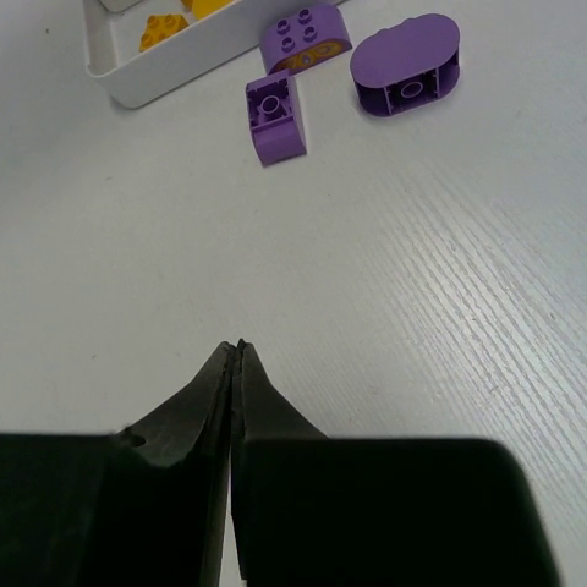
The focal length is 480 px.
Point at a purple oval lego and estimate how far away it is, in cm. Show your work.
Pixel: (406, 64)
Edges: (395, 25), (422, 104)
Size in the image = sqrt((422 - 395)^2 + (104 - 25)^2) = 83 px
Physical size ≈ 4.9 cm
Distance = focal length * physical size / size in the image = 480 * 4.9 / 83 = 28.3 cm
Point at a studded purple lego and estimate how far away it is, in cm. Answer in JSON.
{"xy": [303, 37], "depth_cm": 32.0}
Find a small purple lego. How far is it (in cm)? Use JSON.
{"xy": [275, 119], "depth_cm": 31.2}
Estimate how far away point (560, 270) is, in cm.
25.2
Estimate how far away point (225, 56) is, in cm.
36.3
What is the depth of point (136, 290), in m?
0.353
